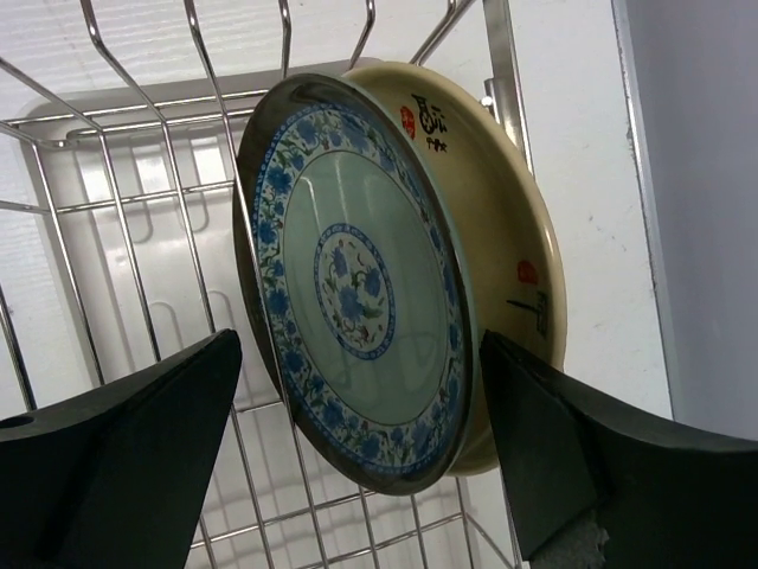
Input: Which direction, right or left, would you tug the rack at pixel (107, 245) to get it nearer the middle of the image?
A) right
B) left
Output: A
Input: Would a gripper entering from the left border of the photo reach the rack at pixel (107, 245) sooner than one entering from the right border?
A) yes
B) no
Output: A
